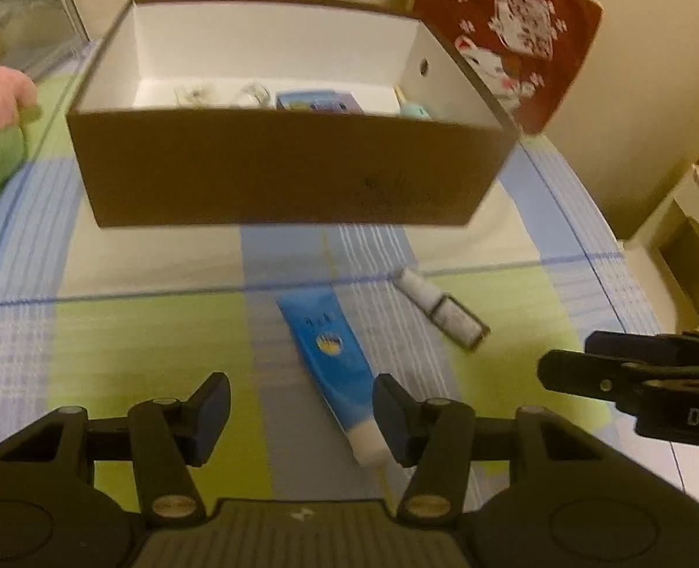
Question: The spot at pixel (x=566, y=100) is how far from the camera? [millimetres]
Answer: 838 millimetres

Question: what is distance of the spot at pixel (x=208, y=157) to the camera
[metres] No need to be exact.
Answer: 0.28 metres

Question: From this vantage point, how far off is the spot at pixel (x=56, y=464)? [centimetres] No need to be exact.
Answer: 6 centimetres

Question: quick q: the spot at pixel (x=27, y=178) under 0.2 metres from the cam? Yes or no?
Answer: No

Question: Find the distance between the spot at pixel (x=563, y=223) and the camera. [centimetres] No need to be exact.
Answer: 46 centimetres

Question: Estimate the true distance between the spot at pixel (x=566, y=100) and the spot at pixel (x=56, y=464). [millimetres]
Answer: 1052 millimetres

